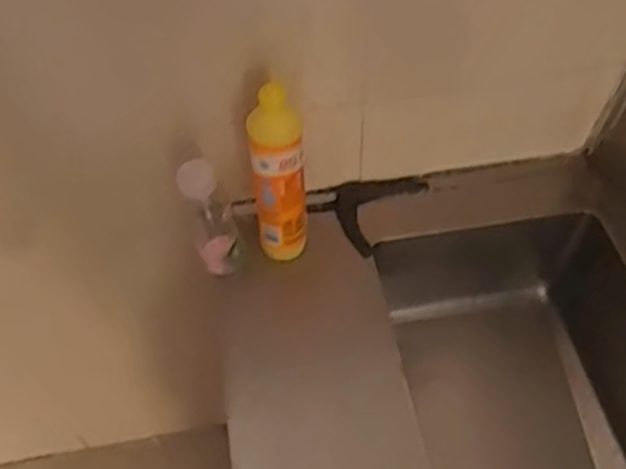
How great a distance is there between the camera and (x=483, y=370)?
97.5cm

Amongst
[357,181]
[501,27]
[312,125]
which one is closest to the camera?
[501,27]

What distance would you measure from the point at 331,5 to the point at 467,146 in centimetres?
28.3

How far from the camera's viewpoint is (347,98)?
71.1cm

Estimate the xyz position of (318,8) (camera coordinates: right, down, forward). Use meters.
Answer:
(0.006, -0.220, 0.624)

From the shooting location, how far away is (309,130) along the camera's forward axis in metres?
0.74

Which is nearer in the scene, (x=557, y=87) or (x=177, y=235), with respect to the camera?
(x=557, y=87)

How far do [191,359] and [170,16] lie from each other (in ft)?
1.81

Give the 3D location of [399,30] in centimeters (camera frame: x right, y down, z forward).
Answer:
(8.6, -20.3, 64.2)

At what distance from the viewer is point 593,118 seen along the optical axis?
0.81m

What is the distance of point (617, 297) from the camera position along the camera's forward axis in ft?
2.97

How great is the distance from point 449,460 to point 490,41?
0.62 m

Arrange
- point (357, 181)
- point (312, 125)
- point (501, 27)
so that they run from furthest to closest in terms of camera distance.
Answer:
point (357, 181) > point (312, 125) > point (501, 27)

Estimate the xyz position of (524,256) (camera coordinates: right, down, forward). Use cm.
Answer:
(29.7, 3.0, 90.7)

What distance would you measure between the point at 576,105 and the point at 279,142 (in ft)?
1.26

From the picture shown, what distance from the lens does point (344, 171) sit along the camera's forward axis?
816 mm

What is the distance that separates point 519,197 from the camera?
2.808 feet

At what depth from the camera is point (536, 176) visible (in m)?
0.85

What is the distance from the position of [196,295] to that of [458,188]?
410 millimetres

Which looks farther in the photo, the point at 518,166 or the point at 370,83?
the point at 518,166

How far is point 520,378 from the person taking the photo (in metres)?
0.97

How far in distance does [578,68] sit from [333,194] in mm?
322
